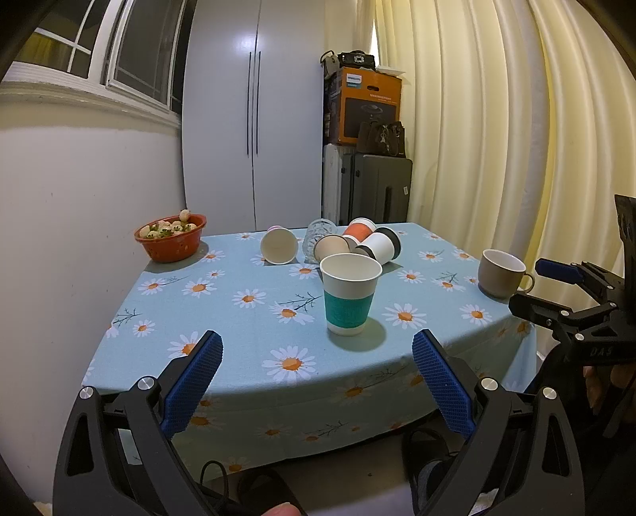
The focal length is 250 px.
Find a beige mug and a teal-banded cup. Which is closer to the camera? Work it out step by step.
Beige mug: pixel (500, 273), depth ≈ 35.7 cm
Teal-banded cup: pixel (345, 289), depth ≈ 27.3 cm
Compare the depths: 27.3 < 35.7
Closer: teal-banded cup
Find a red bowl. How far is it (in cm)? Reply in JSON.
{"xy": [175, 248], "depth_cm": 46.3}
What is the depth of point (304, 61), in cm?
129.9
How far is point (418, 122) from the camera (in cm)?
118.9
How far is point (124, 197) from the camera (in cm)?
72.4
